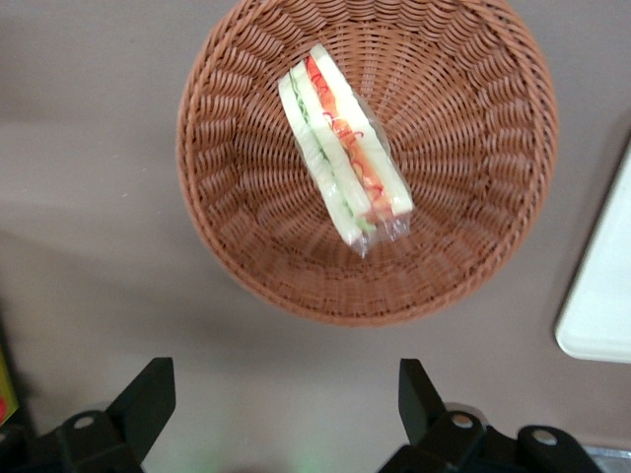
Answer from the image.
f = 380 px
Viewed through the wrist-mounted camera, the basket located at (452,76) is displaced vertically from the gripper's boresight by 0.160 m up.
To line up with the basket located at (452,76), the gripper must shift right.
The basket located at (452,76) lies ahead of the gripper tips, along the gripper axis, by 0.173 m.
